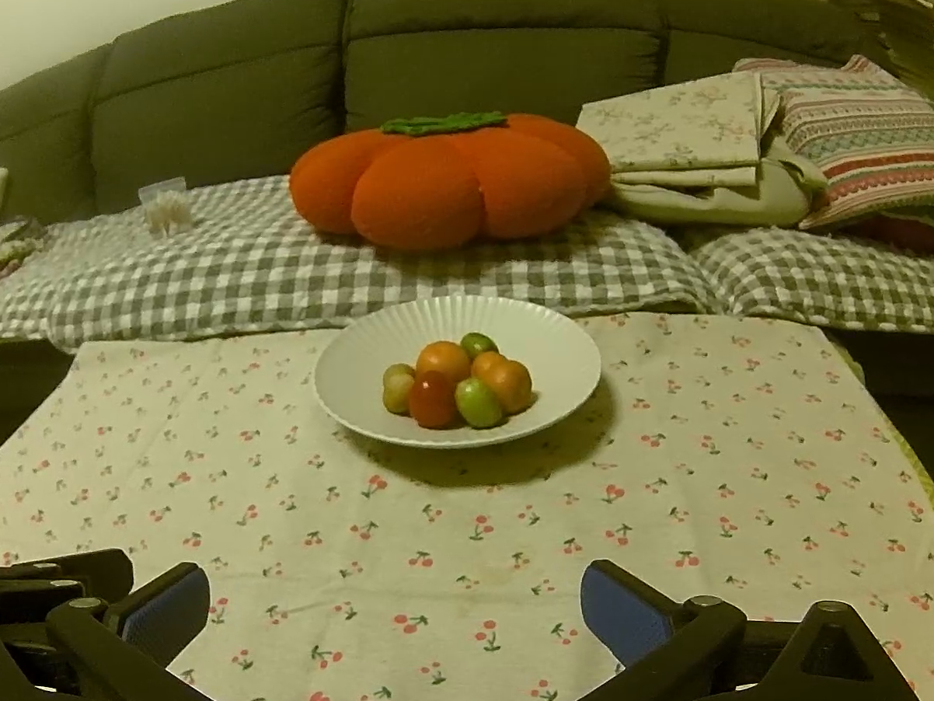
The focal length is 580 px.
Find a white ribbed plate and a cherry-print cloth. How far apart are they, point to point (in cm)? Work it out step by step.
White ribbed plate: pixel (567, 357), depth ~ 42.7 cm
Cherry-print cloth: pixel (707, 482), depth ~ 34.0 cm
Difference in the image plane ~ 11.5 cm
Depth difference = 42.7 - 34.0 = 8.7 cm
Total distance = sqrt(difference in the image plane**2 + depth difference**2) = sqrt(11.5**2 + 8.7**2) = 14.4 cm
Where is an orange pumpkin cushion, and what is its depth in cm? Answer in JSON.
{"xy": [451, 183], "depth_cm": 51.1}
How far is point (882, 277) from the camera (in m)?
0.47
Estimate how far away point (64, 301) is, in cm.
63.2
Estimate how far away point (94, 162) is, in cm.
107.5
